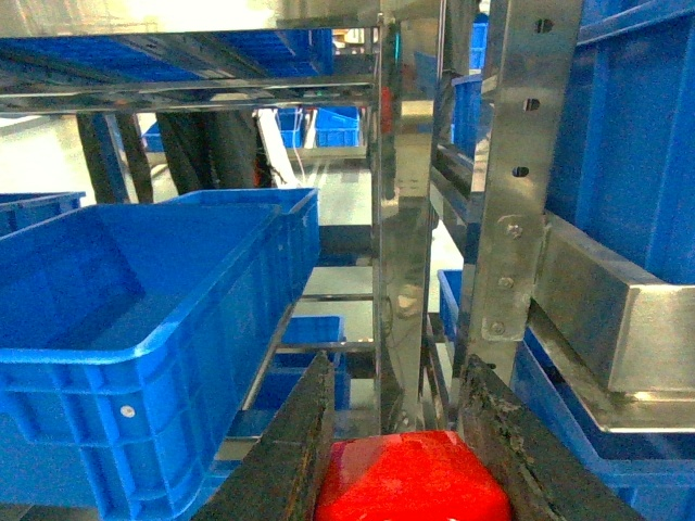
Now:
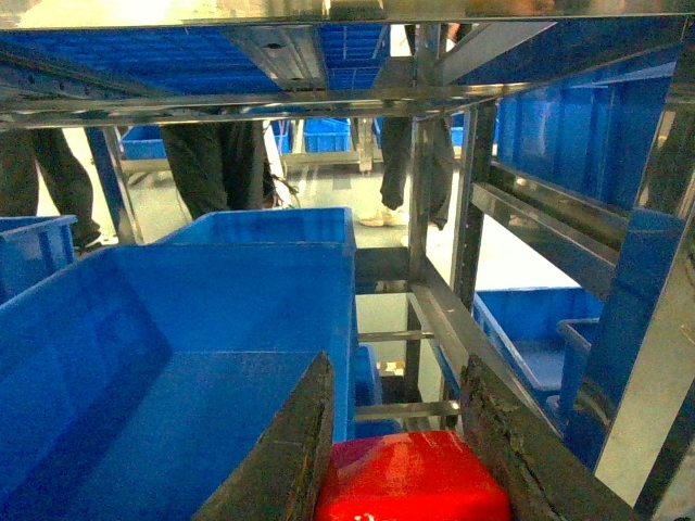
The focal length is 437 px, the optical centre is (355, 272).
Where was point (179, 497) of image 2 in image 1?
hidden
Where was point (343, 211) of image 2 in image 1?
[312, 190]
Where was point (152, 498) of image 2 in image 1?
hidden
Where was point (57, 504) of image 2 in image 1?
hidden
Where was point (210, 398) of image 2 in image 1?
hidden
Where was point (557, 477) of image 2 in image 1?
on the gripper
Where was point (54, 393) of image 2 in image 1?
[44, 308]
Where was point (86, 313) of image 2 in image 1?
[72, 252]
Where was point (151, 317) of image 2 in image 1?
[129, 264]
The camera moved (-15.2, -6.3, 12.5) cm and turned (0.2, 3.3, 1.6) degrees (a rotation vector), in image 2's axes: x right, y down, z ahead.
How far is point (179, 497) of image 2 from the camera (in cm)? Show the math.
Match in image 1: hidden, so can't triangulate
Estimated depth ≈ 42.0 cm
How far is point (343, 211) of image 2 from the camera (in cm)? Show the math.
Match in image 1: (312, 190)
Lens distortion: small
Without the rotation = (312, 190) rotated by (-0.2, -3.3, -1.6) degrees = (284, 193)
Shift in x = 284 − 343 = -59 px
Pixels from centre = 284 − 355 = -71 px
Depth = (focal length × move right − pixels from centre × move ahead) ÷ shift = (437 × (-15.2) − (-71) × 12.5) ÷ (-59) = (-6642.4 − (-887.5)) ÷ (-59) = -5754.9 ÷ (-59) = 97.5 cm
